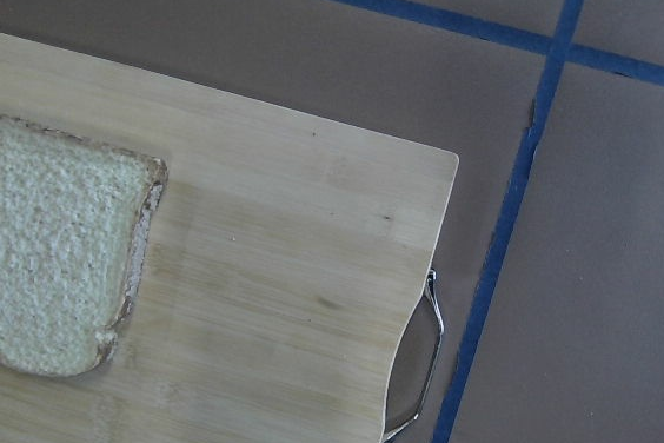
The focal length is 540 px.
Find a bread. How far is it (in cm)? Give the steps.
Location: (79, 198)
Opposite edges: (23, 371), (85, 139)
Size in the image = √((85 - 23)² + (371 - 139)²) = 240 px
True size ≈ 14.0 cm
Depth = focal length × true size / size in the image = 540 × 14.0 / 240 = 31.5 cm
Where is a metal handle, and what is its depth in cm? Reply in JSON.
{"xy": [430, 295], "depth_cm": 31.7}
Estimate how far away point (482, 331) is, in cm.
32.0
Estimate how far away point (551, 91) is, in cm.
30.6
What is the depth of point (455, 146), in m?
0.312
